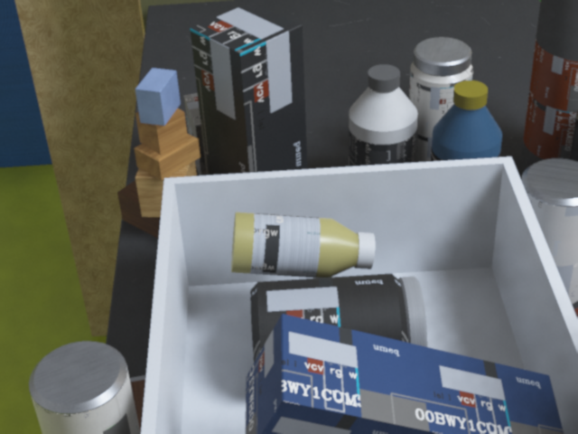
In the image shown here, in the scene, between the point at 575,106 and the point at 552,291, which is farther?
the point at 575,106

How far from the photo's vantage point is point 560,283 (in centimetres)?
71.4

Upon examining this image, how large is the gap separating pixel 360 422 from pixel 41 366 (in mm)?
226

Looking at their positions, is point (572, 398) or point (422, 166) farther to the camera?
point (422, 166)

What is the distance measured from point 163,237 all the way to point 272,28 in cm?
23.1

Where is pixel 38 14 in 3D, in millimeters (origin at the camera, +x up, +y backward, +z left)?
(338, -1639, 420)

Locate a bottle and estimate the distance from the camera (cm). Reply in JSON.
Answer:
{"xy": [297, 246], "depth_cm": 77.9}

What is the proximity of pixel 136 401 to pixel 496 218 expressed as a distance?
352 millimetres

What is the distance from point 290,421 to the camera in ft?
1.944

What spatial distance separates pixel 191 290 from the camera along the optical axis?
2.955 feet

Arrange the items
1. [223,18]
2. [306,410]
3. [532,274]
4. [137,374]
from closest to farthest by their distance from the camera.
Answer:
[306,410] → [532,274] → [137,374] → [223,18]

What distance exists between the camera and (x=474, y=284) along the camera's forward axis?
0.891 meters

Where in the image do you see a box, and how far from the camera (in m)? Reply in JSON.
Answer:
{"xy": [250, 91], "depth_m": 0.878}

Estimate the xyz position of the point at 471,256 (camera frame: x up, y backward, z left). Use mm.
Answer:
(-36, -900, -168)

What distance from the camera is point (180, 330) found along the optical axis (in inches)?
31.77

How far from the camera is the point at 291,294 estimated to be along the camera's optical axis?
0.762 m

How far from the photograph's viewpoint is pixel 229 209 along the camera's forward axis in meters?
0.854

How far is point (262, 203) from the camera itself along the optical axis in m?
0.852

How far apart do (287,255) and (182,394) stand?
144mm
